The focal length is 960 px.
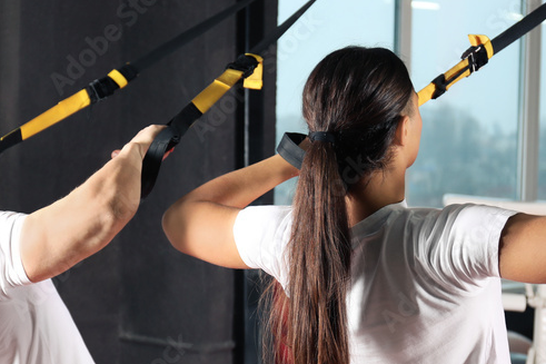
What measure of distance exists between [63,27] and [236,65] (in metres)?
1.98

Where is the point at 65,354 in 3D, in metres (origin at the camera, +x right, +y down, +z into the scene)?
(-0.40, 0.33, 1.80)

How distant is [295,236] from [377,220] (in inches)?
4.5

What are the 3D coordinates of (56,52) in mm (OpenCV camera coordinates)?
(-750, -447, 3304)

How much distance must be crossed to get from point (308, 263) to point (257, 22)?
2.09m

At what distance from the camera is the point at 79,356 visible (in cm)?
183

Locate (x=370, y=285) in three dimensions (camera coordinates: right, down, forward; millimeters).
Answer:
(132, 141, 1316)

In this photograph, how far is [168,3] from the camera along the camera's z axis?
3.29 metres

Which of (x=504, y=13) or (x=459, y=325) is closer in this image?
(x=459, y=325)

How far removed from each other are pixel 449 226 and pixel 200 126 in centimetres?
209

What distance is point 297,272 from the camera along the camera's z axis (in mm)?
1300

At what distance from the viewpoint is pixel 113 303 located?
136 inches

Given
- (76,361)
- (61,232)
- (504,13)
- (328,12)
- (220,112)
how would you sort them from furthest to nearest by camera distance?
1. (504,13)
2. (328,12)
3. (220,112)
4. (76,361)
5. (61,232)

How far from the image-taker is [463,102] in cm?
501

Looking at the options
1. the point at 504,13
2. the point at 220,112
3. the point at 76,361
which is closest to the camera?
the point at 76,361

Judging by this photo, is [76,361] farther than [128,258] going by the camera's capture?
No

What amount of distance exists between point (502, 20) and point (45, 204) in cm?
288

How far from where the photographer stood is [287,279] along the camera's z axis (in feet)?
4.43

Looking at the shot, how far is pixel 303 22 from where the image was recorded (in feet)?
13.8

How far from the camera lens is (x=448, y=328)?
4.29ft

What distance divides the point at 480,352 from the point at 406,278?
0.16 meters

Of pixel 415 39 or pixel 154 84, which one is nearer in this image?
pixel 154 84

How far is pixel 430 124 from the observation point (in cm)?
487
